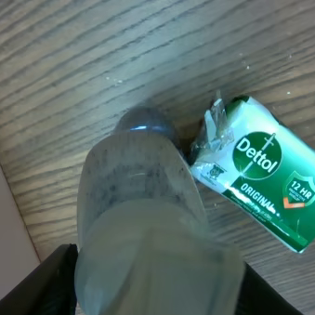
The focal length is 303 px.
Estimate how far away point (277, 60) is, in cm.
18.5
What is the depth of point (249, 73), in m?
0.19
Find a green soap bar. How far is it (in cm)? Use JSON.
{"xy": [275, 176], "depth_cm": 17.2}
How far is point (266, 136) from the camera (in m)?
0.17
